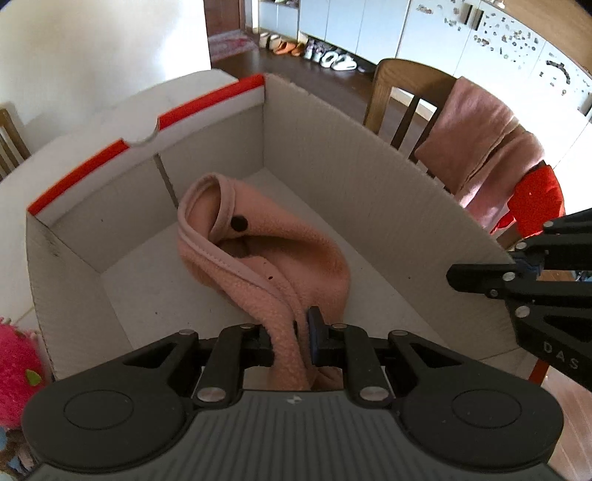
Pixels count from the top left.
Straight-line distance, the soft pink fleece garment at <281, 244> to the dark round snap at <239, 223>? In centimetres, please. No need to be exact.

around 3cm

Straight-line distance, the open white cardboard box at <370, 177> to the wooden chair at <420, 78>? In centimetres, please. No need to be exact.

around 43cm

Straight-line distance, the point at <319, 36> to the point at <190, 444>? In centimetres, please. No need to be exact.

around 247cm

Straight-line distance, the point at <224, 13> to the point at <354, 91>? In centimetres, please. No need to be exact.

around 171cm

Straight-line distance, the point at <423, 156> to the point at <359, 26>? In centimetres, please. No need to be exact.

around 165cm

